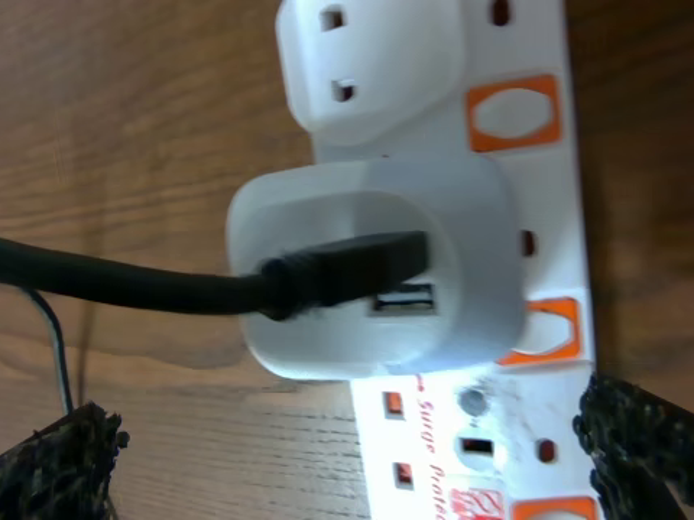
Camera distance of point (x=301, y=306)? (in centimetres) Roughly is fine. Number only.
6
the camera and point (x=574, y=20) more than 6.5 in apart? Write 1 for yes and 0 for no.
0
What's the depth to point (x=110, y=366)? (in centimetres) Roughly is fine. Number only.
22
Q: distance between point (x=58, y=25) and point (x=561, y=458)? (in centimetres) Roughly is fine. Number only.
25
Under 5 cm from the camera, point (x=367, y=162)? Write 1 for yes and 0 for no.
0
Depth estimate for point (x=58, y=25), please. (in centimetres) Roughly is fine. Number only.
20
